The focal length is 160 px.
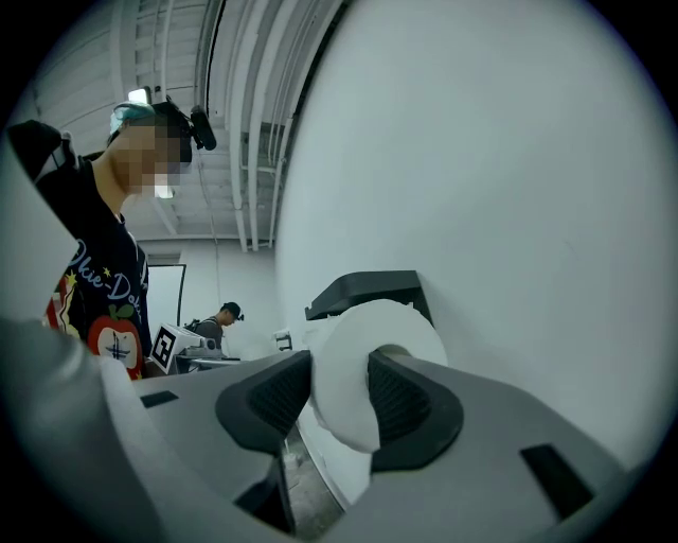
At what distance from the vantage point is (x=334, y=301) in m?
0.16

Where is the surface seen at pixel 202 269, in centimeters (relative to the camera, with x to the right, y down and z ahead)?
(-197.5, 0.0, 189.6)

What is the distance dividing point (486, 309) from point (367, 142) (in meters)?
0.33

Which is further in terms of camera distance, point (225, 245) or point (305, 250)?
point (225, 245)

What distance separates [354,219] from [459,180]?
203 millimetres

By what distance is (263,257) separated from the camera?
2340 millimetres

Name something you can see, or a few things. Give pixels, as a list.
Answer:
- new roll [373,323]

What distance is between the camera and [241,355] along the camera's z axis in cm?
160.7

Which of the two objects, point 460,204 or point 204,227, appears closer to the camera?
point 460,204

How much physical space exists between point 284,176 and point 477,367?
182.3 cm

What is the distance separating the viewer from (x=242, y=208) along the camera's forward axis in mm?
1576

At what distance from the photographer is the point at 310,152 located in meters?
0.62

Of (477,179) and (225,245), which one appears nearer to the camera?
(477,179)

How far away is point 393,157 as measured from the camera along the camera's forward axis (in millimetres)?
204

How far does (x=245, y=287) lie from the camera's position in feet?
6.65

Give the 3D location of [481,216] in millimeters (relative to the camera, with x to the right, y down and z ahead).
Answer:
(126, -47, 111)

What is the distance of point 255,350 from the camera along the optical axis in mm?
1705

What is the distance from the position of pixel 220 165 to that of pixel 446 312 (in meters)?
2.23
